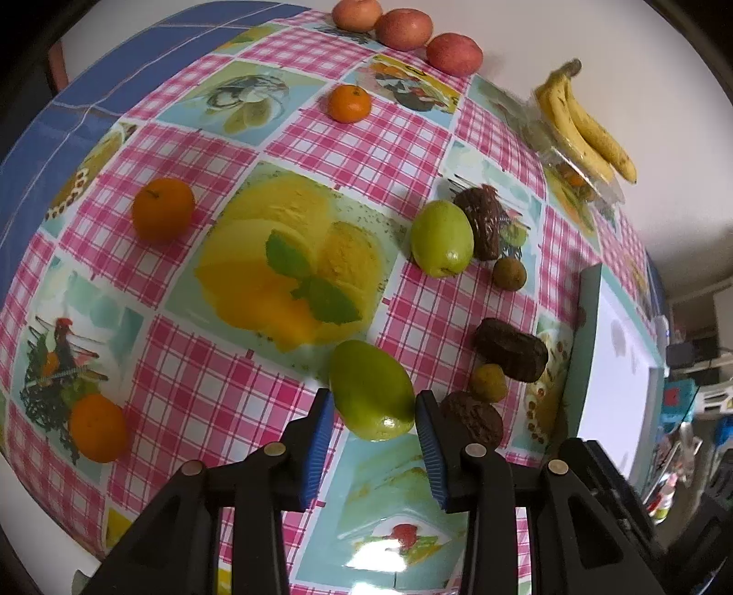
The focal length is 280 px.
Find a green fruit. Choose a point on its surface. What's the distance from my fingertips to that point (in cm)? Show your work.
Where the fingertips would meet: at (370, 395), depth: about 13.1 cm
Green fruit: at (372, 389), depth: about 11.6 cm
Forward = object depth - fingertip depth = 11.6 - 13.1 = -1.5 cm
Right of the fingertips: about 0.1 cm
Down from the fingertips: about -0.7 cm
Total distance = sqrt(forward^2 + right^2 + down^2) = sqrt((-1.5)^2 + 0.1^2 + (-0.7)^2) = 1.7 cm
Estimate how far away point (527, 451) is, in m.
0.18
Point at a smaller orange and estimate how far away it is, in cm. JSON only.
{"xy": [349, 104], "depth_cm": 16.3}
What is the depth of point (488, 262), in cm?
19.8
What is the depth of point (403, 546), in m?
0.14
